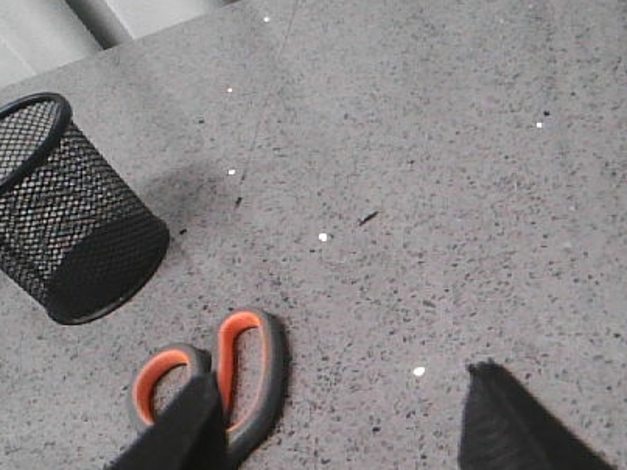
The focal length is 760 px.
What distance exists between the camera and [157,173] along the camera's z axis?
20.08 inches

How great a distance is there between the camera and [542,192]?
0.34m

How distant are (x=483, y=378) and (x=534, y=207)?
242mm

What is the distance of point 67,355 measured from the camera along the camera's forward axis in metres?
0.41

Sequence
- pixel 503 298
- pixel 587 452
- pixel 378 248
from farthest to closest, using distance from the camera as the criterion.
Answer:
pixel 378 248
pixel 503 298
pixel 587 452

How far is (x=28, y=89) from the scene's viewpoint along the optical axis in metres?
0.72

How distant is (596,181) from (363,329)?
0.397 feet

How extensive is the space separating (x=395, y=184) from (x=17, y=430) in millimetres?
225

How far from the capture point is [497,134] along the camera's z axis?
15.02 inches

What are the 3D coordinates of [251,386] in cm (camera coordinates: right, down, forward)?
(-2.7, 6.7, 33.9)

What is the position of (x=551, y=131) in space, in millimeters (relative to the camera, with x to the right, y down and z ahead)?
(115, -50, 364)

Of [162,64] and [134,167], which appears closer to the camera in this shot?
[134,167]

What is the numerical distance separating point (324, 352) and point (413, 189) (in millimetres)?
100

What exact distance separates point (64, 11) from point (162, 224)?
34.1cm

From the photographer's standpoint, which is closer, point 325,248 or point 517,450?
point 517,450

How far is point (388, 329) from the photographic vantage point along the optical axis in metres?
0.33

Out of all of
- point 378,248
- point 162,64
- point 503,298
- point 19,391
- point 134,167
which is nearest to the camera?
point 503,298

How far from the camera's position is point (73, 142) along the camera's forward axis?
0.40m

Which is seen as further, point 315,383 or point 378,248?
point 378,248

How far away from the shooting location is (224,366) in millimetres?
345

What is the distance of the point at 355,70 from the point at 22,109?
200mm

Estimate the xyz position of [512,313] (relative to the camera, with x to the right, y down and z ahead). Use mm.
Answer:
(79, 31, 301)

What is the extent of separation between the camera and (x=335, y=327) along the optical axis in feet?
1.12
